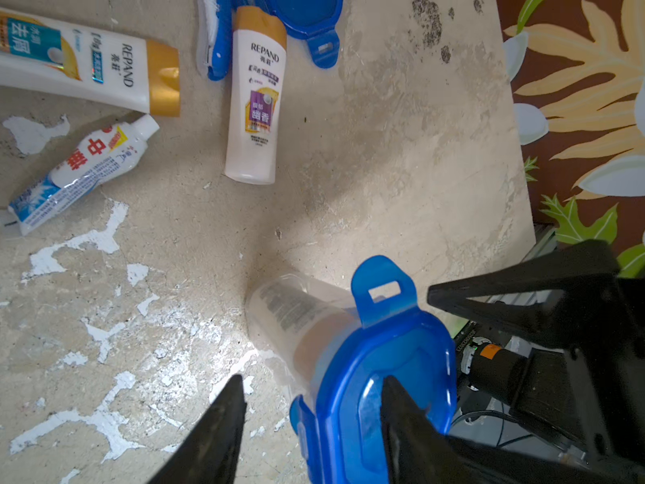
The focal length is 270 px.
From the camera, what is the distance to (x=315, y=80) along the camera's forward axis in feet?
0.826

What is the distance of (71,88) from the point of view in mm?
151

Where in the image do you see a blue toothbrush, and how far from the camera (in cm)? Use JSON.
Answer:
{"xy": [217, 37], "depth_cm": 19.4}

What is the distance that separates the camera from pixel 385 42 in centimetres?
29.1

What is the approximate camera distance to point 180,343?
20.9 cm

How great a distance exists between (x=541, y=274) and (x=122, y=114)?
263 millimetres

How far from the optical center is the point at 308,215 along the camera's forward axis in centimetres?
25.9

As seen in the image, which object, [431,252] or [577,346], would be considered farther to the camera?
[431,252]

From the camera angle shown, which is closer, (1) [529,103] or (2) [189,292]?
(2) [189,292]

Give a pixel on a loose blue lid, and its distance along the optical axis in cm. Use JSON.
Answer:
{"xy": [305, 20], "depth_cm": 23.5}

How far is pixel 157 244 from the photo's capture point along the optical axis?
0.196 metres

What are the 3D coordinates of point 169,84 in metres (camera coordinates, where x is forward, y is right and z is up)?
(0.174, -0.101, 0.097)

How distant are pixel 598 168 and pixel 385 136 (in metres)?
0.389

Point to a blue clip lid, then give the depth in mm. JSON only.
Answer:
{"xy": [385, 364], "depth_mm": 116}

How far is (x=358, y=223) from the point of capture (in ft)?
0.953

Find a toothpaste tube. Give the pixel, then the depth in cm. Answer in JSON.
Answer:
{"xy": [83, 172], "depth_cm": 15.8}

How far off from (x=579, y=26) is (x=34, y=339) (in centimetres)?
67.3

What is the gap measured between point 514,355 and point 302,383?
1.162ft

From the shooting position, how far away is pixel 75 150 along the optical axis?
0.157 m

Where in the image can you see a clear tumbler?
[288,319]

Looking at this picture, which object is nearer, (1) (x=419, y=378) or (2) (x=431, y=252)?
(1) (x=419, y=378)

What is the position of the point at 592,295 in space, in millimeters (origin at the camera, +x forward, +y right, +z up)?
(131, 125, -23)
